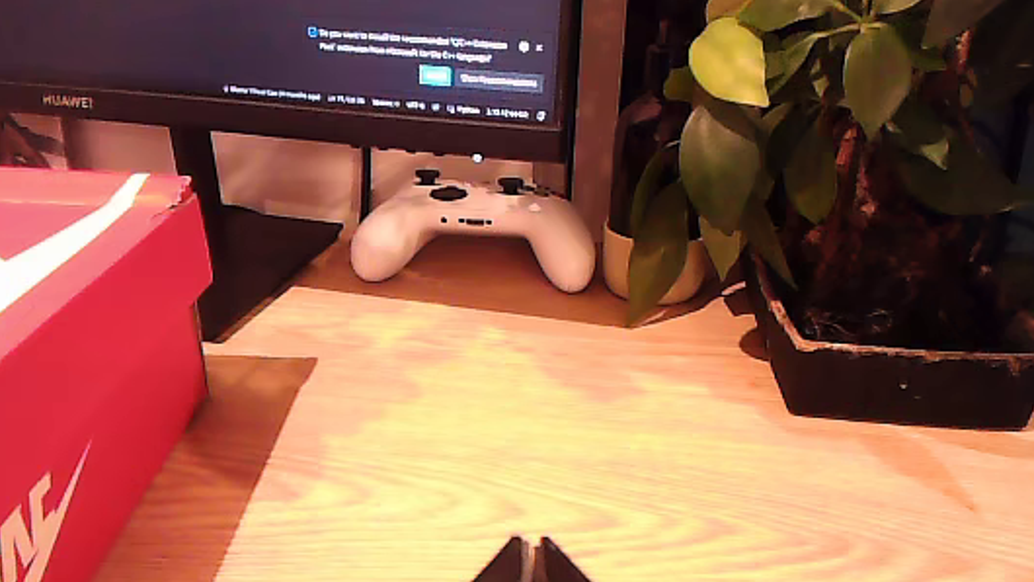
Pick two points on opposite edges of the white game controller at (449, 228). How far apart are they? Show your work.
Physical size: about 14.8 cm
Opposite edges: (361, 223), (590, 236)
Size in the image = sqrt((590 - 361)^2 + (236 - 223)^2) = 229 px
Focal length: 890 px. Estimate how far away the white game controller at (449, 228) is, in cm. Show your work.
Distance from the camera = focal length * physical size / size in the image = 890 * 14.8 / 229 = 57.5 cm
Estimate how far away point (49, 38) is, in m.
0.475
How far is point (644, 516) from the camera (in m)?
0.371
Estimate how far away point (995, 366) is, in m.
0.413
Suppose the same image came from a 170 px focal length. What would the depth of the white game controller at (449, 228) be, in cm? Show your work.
Distance from the camera = focal length * physical size / size in the image = 170 * 14.8 / 229 = 11.0 cm
